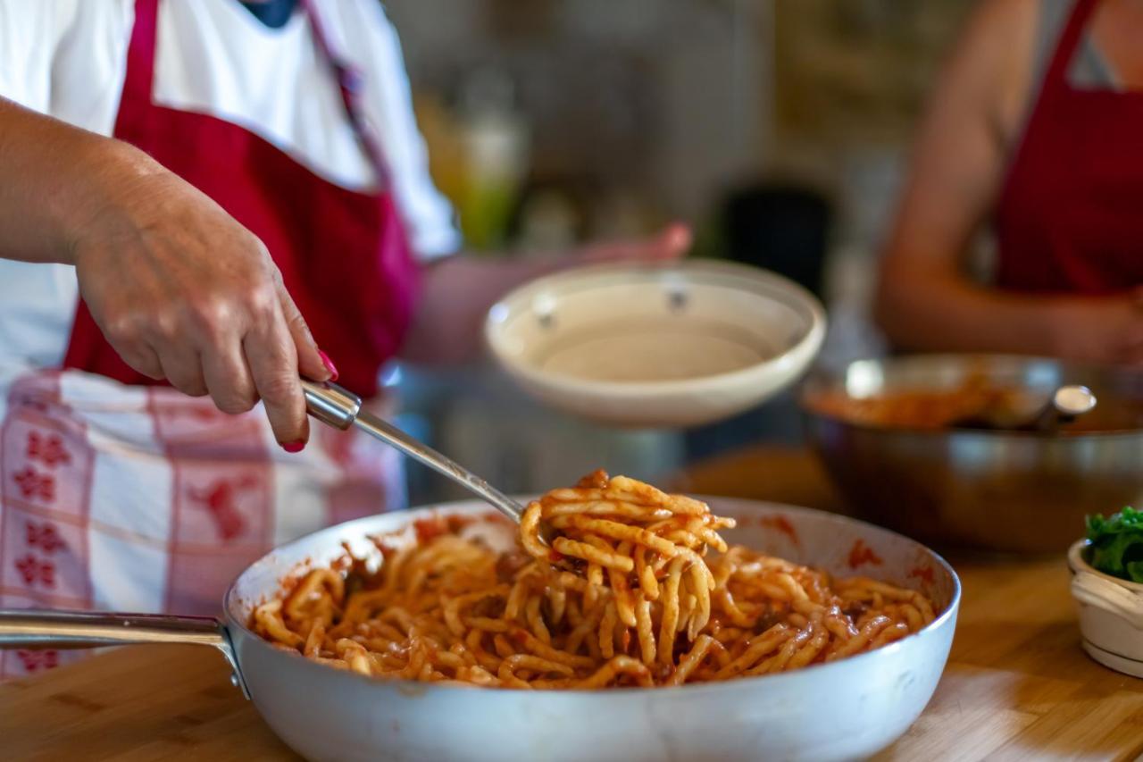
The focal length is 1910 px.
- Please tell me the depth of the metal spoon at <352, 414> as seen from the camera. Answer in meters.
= 0.856
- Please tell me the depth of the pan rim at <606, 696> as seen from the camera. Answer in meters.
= 0.735
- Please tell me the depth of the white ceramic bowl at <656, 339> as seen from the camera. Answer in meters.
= 1.210
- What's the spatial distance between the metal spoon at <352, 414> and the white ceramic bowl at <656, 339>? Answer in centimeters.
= 38.7
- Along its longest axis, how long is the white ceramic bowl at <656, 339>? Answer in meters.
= 0.208
